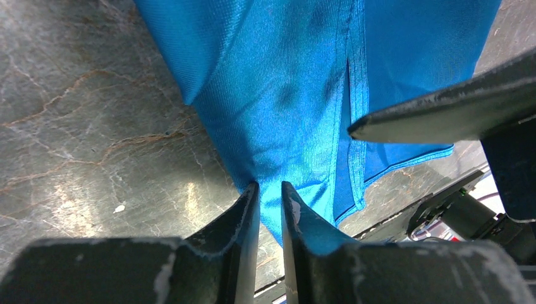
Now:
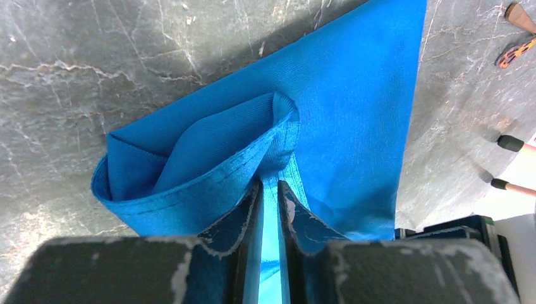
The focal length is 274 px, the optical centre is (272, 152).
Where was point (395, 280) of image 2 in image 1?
on the gripper
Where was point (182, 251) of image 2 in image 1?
on the gripper
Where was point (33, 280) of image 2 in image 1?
on the gripper
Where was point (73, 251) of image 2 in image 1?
on the gripper
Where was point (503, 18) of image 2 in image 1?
out of view
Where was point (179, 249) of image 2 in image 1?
on the gripper
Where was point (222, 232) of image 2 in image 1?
on the gripper
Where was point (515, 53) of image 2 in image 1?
out of view
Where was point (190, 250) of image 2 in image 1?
on the gripper
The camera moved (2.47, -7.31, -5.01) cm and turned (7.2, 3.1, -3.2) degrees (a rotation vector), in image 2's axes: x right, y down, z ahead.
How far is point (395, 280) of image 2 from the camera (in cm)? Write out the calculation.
Same point in image 1: it moves with the camera, so can't triangulate
Estimated depth ≈ 3.1 cm
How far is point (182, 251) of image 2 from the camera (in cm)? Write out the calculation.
Same point in image 1: it moves with the camera, so can't triangulate
Estimated depth ≈ 3.3 cm
